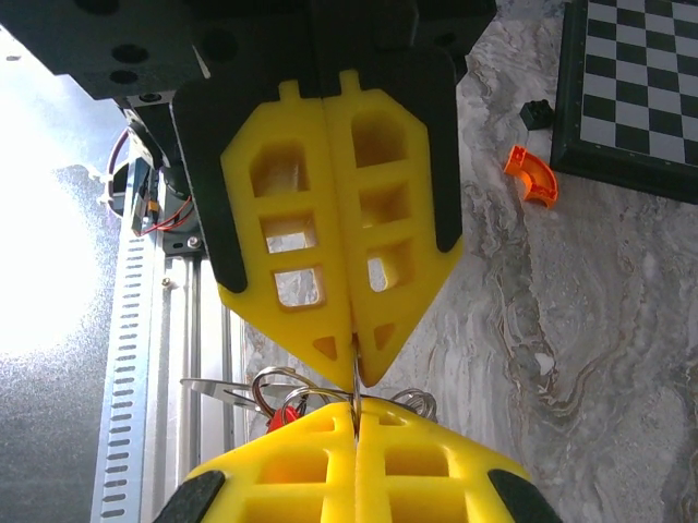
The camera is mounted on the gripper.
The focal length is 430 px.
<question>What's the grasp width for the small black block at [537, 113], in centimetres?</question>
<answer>4</answer>
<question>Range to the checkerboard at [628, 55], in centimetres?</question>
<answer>57</answer>
